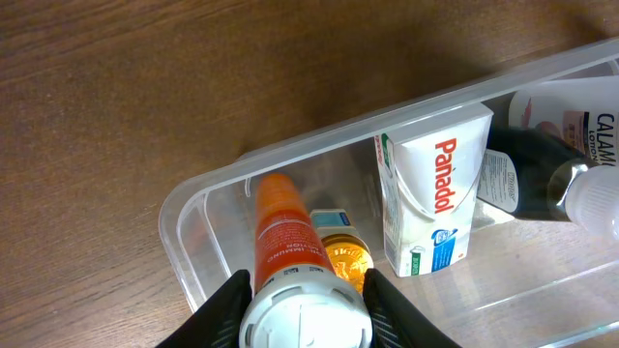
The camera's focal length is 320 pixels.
- Distance between end-effector fingertips and the white cap at x=592, y=201 (centimetres)? No need to be exact. Digits only.
= 12
- wrist camera vertical offset from the gripper's centerline to the container at x=527, y=294
Use centimetres. No need to be exact. Digits only. Count down as positive.
= +14
- Suppose you drive the end effector forward by 7.8 cm. Would you still come up short of the container at x=527, y=294?
= yes
